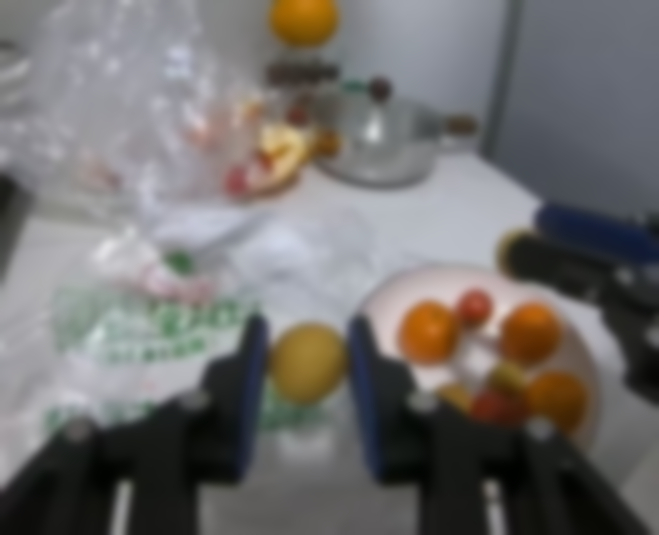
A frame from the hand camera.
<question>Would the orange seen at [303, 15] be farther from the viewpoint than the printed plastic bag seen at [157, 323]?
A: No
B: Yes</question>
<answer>B</answer>
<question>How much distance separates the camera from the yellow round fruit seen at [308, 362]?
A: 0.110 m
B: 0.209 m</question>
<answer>A</answer>
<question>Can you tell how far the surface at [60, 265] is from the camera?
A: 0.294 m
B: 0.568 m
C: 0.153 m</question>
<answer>A</answer>
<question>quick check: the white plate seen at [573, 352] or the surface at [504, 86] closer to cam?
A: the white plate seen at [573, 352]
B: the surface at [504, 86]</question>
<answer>A</answer>
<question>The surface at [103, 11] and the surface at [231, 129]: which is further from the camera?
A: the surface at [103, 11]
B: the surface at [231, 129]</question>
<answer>B</answer>
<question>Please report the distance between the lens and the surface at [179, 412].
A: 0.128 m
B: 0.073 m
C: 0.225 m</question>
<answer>B</answer>
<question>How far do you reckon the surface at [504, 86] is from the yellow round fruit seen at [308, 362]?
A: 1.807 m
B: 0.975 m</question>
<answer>B</answer>
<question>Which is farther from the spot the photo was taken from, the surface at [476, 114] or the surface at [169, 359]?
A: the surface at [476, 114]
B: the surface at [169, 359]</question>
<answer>A</answer>
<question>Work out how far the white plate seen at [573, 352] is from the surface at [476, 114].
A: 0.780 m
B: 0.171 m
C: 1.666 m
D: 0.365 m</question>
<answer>A</answer>
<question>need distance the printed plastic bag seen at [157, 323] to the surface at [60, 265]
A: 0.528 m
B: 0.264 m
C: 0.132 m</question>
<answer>C</answer>
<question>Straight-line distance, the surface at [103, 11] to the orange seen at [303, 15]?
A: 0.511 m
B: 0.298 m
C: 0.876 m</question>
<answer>B</answer>
